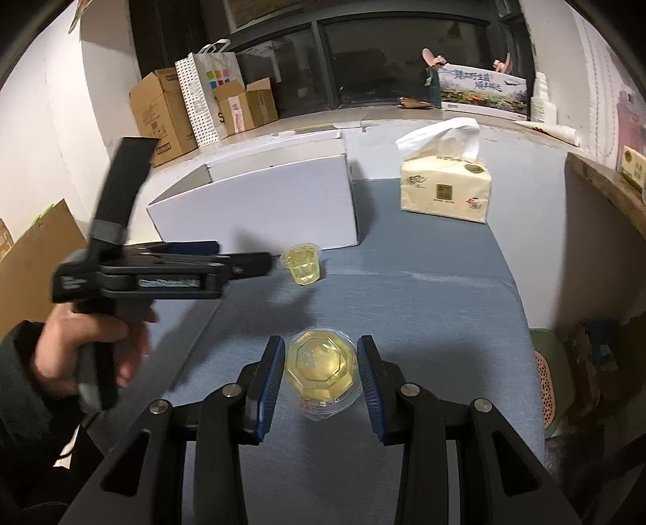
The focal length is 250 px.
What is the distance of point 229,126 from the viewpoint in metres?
0.772

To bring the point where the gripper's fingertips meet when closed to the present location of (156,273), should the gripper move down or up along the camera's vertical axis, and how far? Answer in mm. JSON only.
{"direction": "up", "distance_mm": 40}

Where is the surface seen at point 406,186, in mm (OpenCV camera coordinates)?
(128, -134, 325)

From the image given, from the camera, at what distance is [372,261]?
0.285 meters

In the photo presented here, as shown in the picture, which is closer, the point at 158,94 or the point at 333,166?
the point at 333,166

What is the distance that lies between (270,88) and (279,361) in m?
1.127

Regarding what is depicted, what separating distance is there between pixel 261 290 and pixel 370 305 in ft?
0.415

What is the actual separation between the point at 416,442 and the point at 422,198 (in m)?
0.340

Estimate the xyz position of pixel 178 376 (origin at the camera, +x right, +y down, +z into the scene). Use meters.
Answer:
(-0.141, 0.098, 0.209)

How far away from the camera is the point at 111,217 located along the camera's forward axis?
0.104 m

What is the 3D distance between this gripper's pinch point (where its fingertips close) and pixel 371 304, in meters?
0.120

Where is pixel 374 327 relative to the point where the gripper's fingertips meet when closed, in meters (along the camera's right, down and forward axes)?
(0.049, 0.007, 0.087)

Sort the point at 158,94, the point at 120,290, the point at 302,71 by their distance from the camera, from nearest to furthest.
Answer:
the point at 120,290 < the point at 158,94 < the point at 302,71

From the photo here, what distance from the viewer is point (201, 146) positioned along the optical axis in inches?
31.01

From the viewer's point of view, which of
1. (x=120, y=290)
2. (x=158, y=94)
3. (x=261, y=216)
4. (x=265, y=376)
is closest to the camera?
(x=265, y=376)

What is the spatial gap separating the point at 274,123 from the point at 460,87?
647mm

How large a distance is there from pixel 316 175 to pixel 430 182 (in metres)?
0.166

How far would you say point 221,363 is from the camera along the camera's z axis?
21.6 cm

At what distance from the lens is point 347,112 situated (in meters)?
0.656

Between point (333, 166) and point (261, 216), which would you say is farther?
point (261, 216)

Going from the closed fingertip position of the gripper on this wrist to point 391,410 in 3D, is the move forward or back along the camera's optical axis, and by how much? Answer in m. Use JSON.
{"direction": "back", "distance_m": 0.061}

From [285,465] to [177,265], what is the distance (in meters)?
0.151

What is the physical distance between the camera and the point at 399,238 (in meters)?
0.308

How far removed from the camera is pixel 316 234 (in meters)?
0.304

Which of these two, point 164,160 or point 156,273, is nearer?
point 156,273

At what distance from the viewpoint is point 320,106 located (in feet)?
2.817

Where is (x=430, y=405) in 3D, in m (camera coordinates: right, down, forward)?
(0.035, 0.039, 0.064)
